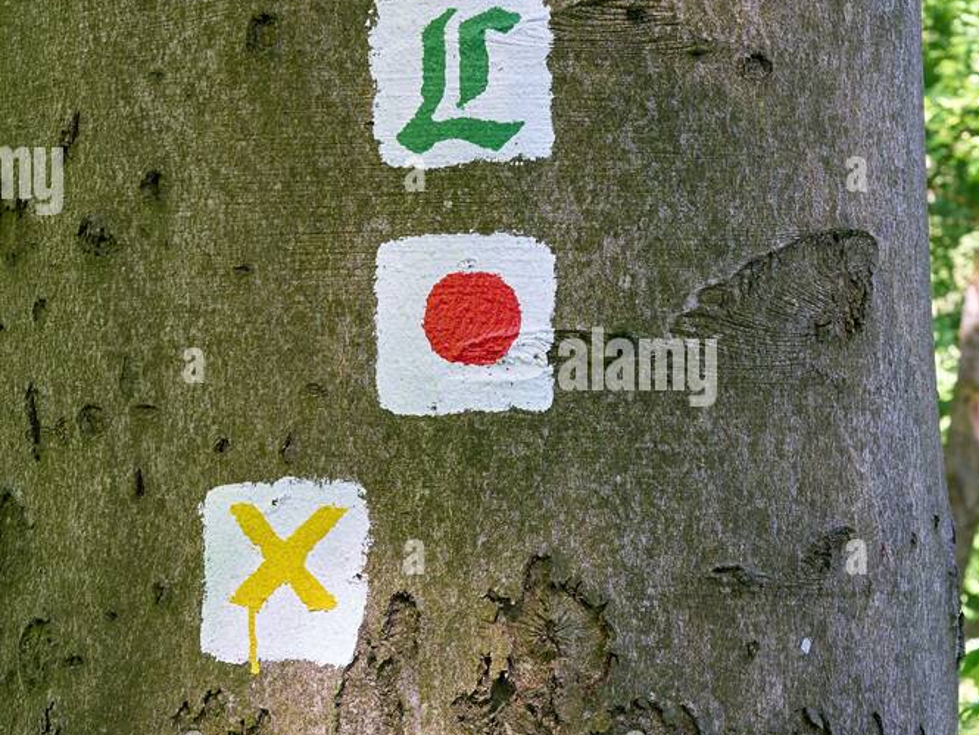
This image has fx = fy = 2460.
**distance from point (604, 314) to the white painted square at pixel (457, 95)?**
0.15 m.

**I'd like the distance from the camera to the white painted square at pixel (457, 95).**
1.36 m.

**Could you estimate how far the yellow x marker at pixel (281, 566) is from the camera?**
1.37 m.

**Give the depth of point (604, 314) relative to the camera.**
1.36 m.

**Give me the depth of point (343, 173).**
1.37 m.

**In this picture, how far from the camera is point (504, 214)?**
1.36 m.

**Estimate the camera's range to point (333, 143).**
1.37 m.

